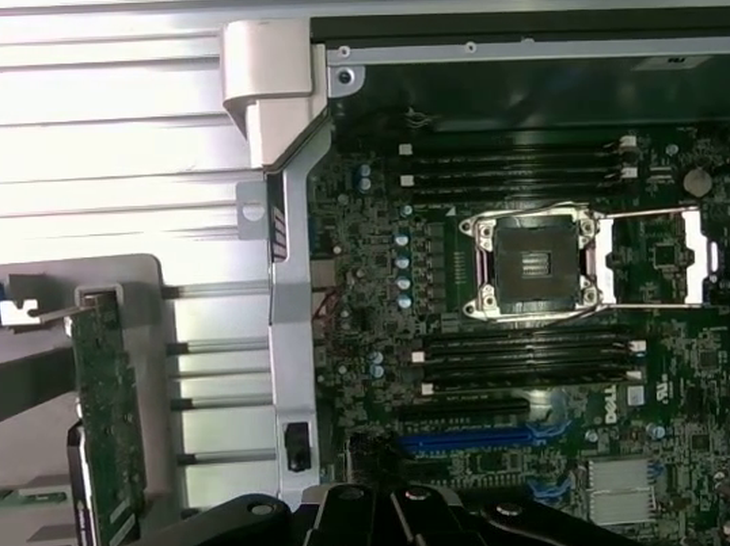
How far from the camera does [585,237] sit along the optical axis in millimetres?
366

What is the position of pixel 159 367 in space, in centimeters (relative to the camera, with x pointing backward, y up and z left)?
(-36.6, -6.6, 14.3)

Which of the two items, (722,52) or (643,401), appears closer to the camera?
(722,52)

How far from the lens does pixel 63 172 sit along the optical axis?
367 millimetres

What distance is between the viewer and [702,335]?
376 mm

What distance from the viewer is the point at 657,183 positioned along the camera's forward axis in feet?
1.224

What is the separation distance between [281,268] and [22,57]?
0.289 m

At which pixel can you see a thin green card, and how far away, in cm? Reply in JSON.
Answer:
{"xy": [113, 422], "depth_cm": 31.4}

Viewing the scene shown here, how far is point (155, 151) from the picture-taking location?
1.215 ft

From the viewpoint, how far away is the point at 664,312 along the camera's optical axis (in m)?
0.374

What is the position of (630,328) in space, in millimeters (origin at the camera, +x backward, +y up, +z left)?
(-370, -38, -183)

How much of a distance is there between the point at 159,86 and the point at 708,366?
0.431m

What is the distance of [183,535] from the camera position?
0.087 metres

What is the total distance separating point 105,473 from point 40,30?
302mm

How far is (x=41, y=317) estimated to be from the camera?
0.247 meters

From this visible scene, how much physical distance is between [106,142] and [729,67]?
37.2cm

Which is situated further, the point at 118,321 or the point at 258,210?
the point at 118,321
